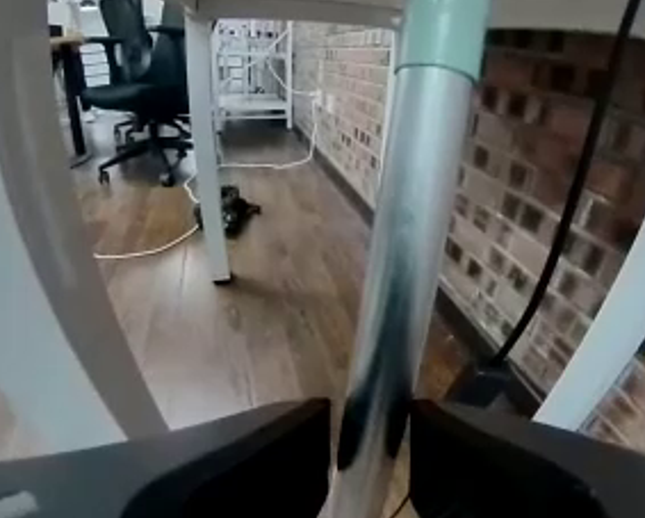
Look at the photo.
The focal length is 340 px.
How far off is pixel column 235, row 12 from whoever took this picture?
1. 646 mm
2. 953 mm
1

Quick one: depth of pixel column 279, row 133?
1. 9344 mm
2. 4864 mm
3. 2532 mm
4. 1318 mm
3

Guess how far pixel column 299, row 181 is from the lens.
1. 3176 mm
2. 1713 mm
2

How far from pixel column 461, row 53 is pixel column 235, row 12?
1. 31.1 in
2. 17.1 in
1

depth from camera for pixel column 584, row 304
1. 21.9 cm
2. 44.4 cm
2

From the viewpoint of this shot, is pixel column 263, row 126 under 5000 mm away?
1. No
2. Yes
2

